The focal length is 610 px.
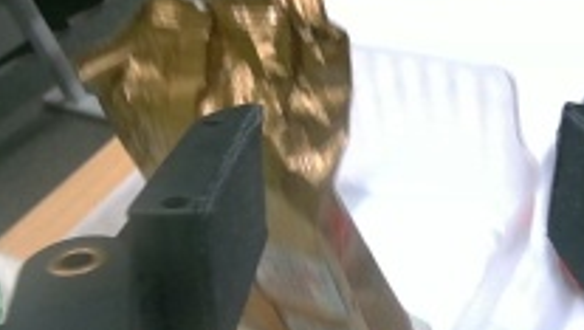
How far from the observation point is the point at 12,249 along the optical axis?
17.18 inches

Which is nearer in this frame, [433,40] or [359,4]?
[433,40]

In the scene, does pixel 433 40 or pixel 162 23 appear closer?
pixel 162 23

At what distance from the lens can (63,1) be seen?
2.34 m

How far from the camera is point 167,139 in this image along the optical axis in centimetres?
16.4

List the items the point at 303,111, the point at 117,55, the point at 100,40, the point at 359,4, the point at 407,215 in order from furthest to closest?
the point at 100,40
the point at 359,4
the point at 407,215
the point at 117,55
the point at 303,111

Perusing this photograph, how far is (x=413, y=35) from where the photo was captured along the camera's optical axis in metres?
0.48

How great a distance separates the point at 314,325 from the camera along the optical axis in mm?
186

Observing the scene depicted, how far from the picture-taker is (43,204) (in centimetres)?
46.7

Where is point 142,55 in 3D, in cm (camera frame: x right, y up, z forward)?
(-3.8, 2.8, 16.5)

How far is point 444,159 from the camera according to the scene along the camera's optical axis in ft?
1.03

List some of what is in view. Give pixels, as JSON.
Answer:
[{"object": "gold packet", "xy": [275, 114]}]

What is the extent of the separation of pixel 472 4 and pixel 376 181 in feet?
0.71

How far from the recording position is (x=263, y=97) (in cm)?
14.8

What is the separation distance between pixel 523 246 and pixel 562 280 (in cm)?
2.4

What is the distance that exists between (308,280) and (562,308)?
15.8 centimetres

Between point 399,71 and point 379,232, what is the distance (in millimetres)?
90

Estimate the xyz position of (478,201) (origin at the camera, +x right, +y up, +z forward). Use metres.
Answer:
(0.103, -0.020, 0.328)
